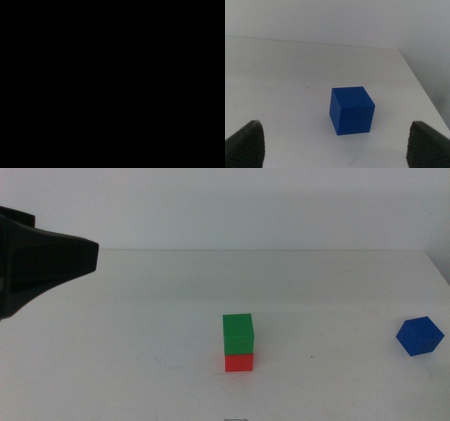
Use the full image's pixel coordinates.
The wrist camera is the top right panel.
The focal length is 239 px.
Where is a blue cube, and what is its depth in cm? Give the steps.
Location: (351, 110)
Edges: (351, 87), (353, 133)
Apparent size = √((353 − 351)² + (133 − 87)²) = 46 px
Real size ≈ 6.9 cm
Depth = focal length × real size / apparent size = 239 × 6.9 / 46 = 35.9 cm
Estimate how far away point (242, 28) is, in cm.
63.2
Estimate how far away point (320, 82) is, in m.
0.473
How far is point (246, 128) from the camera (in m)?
0.103
